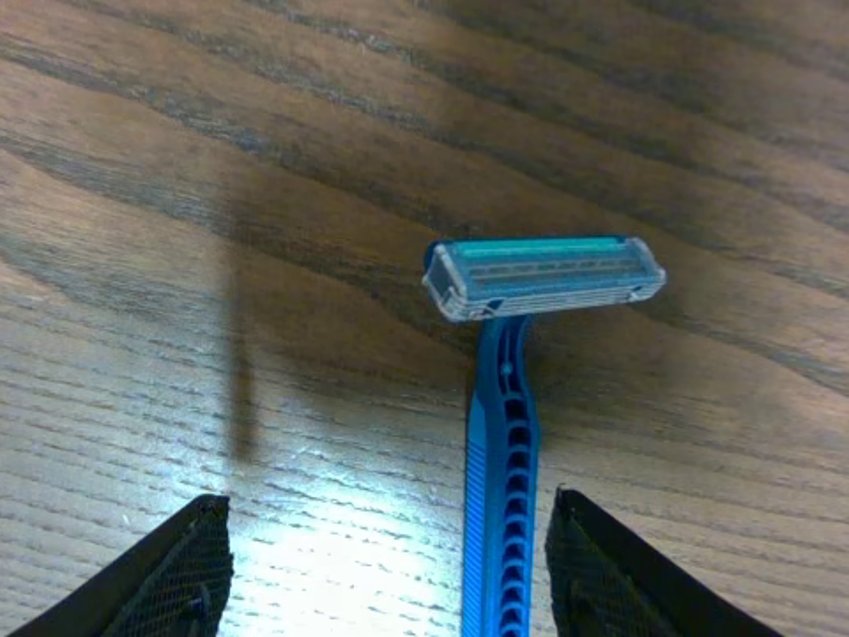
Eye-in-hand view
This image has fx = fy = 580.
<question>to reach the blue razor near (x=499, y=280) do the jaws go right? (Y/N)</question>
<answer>Y</answer>
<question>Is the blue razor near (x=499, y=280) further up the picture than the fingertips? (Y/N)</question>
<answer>Y</answer>
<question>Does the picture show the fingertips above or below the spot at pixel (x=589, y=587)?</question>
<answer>above</answer>
